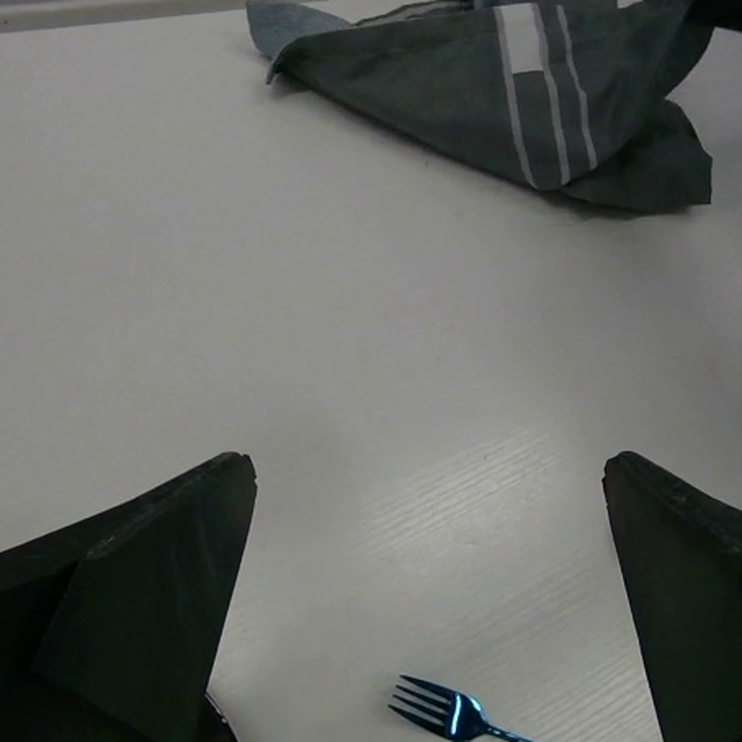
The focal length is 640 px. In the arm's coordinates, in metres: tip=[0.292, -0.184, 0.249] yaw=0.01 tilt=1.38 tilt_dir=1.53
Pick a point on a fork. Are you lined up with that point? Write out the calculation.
Fork: at (443, 711)
Going straight down, the gripper lands at: (340, 613)
Offset right in the picture ≈ 0.059 m
Offset up in the picture ≈ -0.051 m
Picture right, in the arm's axes = (cos(yaw), sin(yaw)) = (cos(0.01), sin(0.01)) = (1.000, 0.010)
Picture up, in the arm's axes = (-sin(yaw), cos(yaw)) = (-0.010, 1.000)
Move = offset right × picture right + offset up × picture up = 0.059 × (1.000, 0.010) + (-0.051) × (-0.010, 1.000) = (0.060, -0.050) m
Target = tip + move = (0.292, -0.184) + (0.060, -0.050) = (0.352, -0.234) m
Length of the move = √(0.060² + (-0.050)²) = 0.078 m
Lined up (within 0.02 m)? 0.078 ≥ 0.02, so no
